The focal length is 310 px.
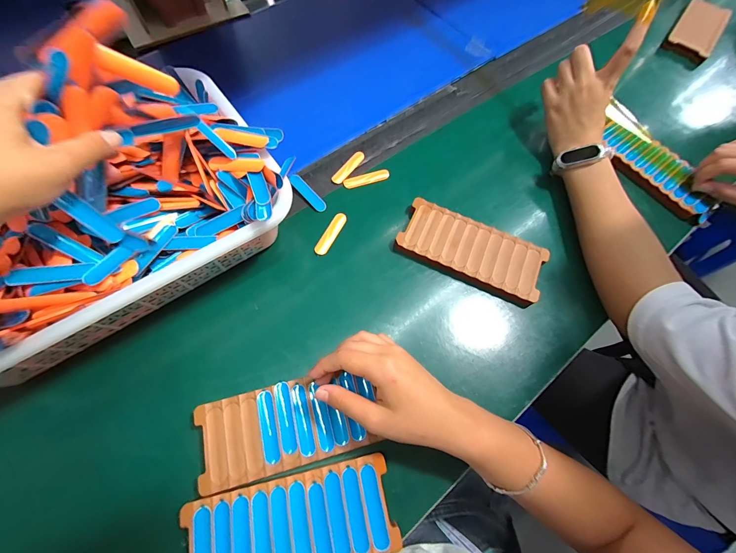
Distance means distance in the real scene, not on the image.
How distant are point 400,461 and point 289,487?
103 millimetres

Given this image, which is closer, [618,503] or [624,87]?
[618,503]

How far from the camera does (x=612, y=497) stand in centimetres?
28.8

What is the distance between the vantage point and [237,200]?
0.317 meters

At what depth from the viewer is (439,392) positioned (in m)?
0.265

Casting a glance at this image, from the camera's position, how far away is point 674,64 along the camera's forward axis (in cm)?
54.7

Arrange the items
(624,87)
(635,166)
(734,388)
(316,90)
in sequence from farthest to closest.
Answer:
(624,87), (316,90), (635,166), (734,388)

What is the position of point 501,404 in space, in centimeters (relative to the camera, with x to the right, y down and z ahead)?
(14.2, 13.6, 33.4)

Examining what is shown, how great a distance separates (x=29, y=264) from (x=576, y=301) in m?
0.543

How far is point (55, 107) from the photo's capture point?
0.695 ft

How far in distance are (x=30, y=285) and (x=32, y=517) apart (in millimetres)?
200

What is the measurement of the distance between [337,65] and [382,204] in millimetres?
308

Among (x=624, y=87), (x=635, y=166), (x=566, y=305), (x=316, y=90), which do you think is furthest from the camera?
(x=624, y=87)

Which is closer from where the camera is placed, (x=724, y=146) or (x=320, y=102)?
(x=724, y=146)

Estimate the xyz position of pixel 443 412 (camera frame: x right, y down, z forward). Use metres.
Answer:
(0.061, 0.110, 0.252)

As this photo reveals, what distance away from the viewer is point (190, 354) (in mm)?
330

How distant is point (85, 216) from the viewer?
0.254m

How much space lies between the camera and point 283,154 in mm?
568

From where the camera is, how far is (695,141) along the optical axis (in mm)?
614

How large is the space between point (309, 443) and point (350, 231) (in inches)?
9.32

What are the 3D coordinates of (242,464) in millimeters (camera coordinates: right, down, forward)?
(-113, 168, 281)

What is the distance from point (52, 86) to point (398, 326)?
1.109ft

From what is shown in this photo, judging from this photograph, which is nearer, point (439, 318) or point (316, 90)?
point (439, 318)
